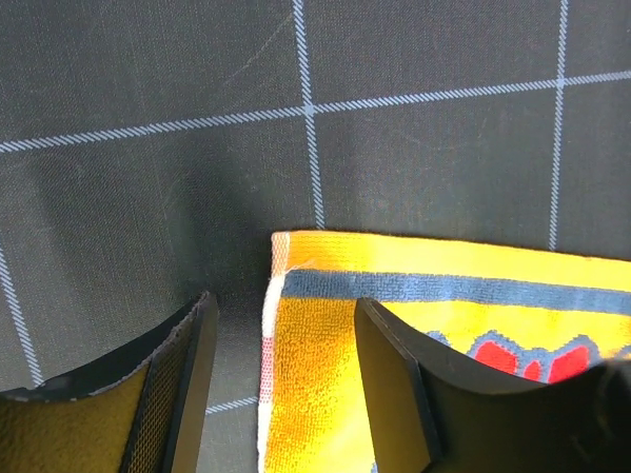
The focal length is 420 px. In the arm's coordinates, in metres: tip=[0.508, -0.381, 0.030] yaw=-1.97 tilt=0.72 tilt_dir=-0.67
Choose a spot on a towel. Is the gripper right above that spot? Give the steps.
Towel: pixel (538, 315)
Going straight down, the gripper lands at: (281, 299)
Gap right in the image: about 0.117 m
Gap up in the image: about -0.015 m
Image right, in the arm's axes = (cos(yaw), sin(yaw)) = (cos(-1.97), sin(-1.97)) = (-0.389, -0.921)
Image up, in the arm's axes = (-sin(yaw), cos(yaw)) = (0.921, -0.389)
Move = gap right * image right + gap up * image up = 0.117 * (-0.389, -0.921) + (-0.015) * (0.921, -0.389) = (-0.059, -0.102) m
Goal = tip + move = (0.508, -0.381) + (-0.059, -0.102) = (0.449, -0.483) m
Distance to move = sqrt((-0.059)^2 + (-0.102)^2) = 0.118 m
Lined up (within 0.02 m)? 0.118 >= 0.02, so no
